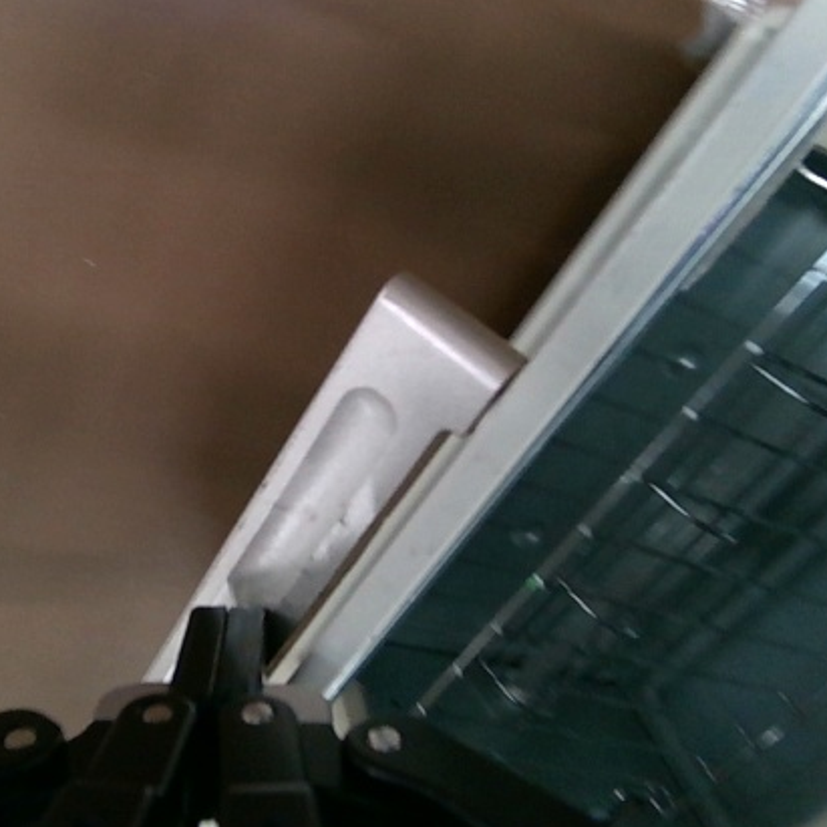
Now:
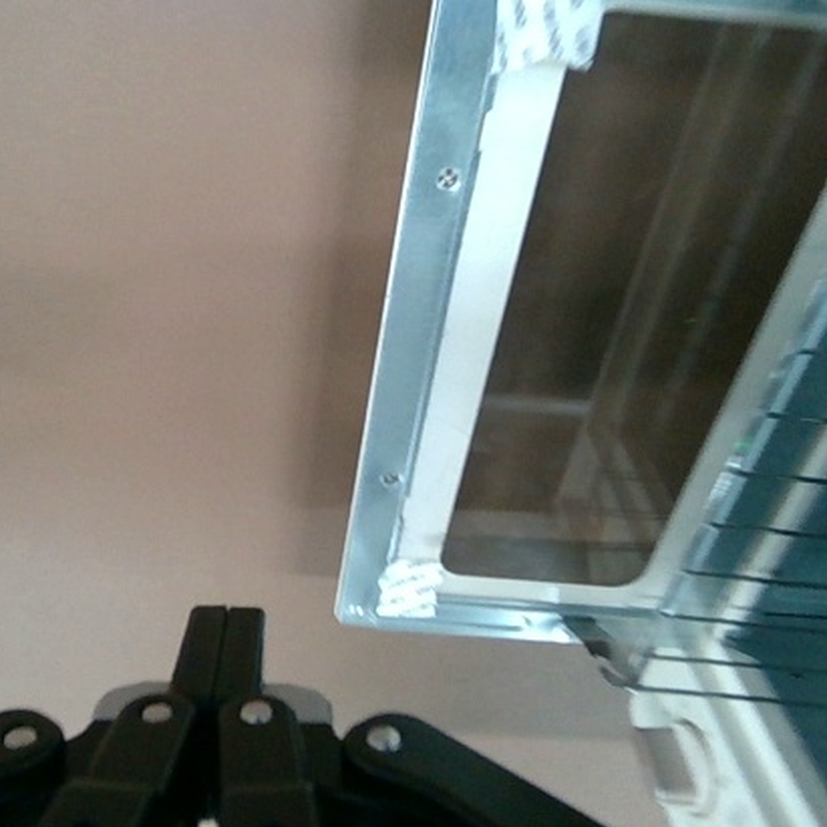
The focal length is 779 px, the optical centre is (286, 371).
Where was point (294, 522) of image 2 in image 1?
out of view
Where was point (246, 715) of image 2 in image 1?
on the gripper
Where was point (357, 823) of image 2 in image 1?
on the gripper
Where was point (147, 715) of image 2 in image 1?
on the gripper
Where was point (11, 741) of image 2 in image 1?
on the gripper
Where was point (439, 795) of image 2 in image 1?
on the gripper
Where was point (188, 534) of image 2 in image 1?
out of view
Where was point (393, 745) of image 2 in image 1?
on the gripper
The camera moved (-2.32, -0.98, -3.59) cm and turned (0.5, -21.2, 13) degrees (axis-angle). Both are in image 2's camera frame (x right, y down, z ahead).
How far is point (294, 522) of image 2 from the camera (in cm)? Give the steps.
Match in image 1: out of view, so can't triangulate
Estimated depth ≈ 36.1 cm
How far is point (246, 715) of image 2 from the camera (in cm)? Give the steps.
Match in image 1: it moves with the camera, so can't triangulate
Estimated depth ≈ 10.7 cm
